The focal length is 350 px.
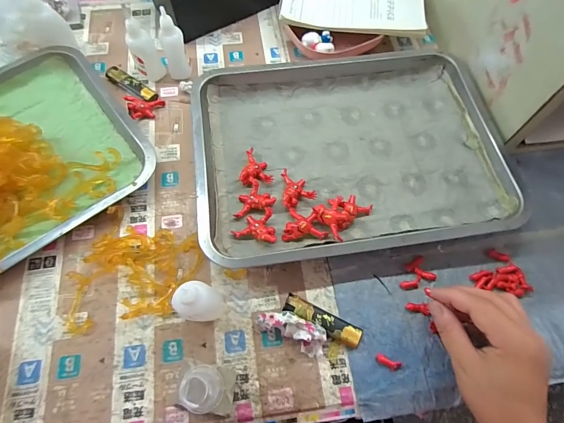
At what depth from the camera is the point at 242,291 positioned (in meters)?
0.36

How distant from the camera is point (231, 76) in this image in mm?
432

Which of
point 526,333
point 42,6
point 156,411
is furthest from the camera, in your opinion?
point 42,6

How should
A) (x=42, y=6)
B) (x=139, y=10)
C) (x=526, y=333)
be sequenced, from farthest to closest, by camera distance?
(x=139, y=10), (x=42, y=6), (x=526, y=333)

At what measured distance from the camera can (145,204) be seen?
0.39 meters

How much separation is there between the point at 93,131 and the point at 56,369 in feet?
0.87

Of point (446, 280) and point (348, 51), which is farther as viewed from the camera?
point (348, 51)

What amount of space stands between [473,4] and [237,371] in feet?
1.65

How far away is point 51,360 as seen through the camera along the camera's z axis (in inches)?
12.89

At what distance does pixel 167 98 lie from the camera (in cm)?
45.3

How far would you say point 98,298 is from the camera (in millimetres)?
348

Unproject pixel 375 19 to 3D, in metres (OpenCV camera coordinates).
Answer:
(0.127, -0.261, 0.470)

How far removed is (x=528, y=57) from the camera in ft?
1.17

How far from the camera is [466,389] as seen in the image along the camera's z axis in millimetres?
286

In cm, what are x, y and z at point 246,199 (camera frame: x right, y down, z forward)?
(-3.9, -1.4, 38.5)

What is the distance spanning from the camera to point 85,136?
1.382 feet

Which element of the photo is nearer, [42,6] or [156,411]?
[156,411]

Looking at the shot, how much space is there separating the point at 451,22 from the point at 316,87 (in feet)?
0.69

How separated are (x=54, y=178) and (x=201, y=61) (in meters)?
0.24

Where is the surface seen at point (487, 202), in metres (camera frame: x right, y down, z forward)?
(0.234, -0.010, 0.396)

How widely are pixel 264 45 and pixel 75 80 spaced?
0.26 meters

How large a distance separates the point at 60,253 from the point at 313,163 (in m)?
0.29
